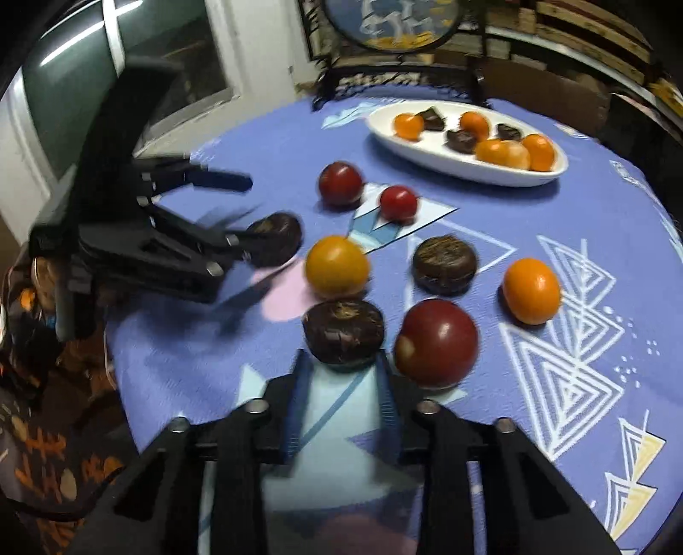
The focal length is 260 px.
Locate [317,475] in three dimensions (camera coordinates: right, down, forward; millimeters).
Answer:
(-12, 82, 96)

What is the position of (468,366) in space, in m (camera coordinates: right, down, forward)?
(0.052, 0.032, 0.098)

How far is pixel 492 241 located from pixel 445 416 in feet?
0.49

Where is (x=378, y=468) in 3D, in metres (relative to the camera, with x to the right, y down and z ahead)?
(0.015, 0.078, 0.096)

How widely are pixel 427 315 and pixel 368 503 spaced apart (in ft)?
0.28

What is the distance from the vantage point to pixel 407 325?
0.11 metres

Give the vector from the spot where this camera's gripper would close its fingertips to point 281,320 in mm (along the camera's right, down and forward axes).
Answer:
(-38, -19, 24)

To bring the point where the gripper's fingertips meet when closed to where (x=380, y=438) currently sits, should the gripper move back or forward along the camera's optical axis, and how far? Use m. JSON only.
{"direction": "back", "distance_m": 0.024}

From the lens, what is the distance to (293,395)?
88 millimetres

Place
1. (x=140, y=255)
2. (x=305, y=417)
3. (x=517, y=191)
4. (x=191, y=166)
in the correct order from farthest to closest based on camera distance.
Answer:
(x=517, y=191) → (x=191, y=166) → (x=305, y=417) → (x=140, y=255)

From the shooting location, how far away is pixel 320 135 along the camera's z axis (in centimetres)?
34.8

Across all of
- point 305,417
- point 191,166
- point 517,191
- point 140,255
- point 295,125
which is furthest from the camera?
point 295,125

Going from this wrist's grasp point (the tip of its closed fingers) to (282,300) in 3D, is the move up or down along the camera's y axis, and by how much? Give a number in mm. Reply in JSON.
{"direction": "up", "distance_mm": 30}

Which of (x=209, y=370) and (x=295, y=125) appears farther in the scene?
(x=295, y=125)

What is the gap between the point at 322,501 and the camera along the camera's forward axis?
0.09 meters

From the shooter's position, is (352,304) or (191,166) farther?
(191,166)

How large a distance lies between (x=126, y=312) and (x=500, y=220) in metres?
0.33

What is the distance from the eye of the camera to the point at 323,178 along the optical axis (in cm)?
19.9

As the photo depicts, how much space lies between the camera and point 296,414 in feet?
0.28

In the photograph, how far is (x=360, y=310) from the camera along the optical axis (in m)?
0.12

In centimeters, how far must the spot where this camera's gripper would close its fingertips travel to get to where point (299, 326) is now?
3.7

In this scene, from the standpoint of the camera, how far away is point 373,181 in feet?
0.79

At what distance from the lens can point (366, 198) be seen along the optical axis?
8.75 inches

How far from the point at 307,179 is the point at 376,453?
251 mm

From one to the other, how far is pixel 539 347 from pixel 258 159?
376mm

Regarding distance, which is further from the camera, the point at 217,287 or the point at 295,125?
the point at 295,125

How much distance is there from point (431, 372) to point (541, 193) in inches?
9.68
